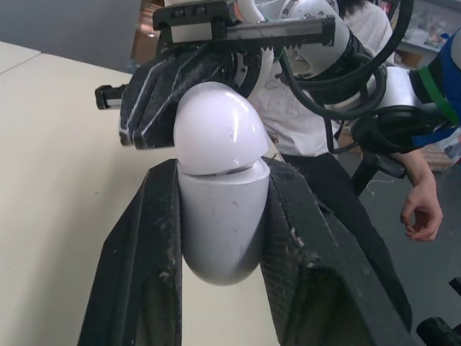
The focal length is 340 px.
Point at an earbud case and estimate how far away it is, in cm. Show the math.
Location: (222, 193)
Edge pixels: (179, 186), (268, 179)
Span in pixels = √((268 − 179)² + (186 − 179)²) = 89 px
Real span ≈ 1.9 cm
Distance = focal length × real span / span in pixels = 340 × 1.9 / 89 = 7.3 cm
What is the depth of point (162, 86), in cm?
10.0
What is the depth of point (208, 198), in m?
0.069
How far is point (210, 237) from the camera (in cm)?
7.2
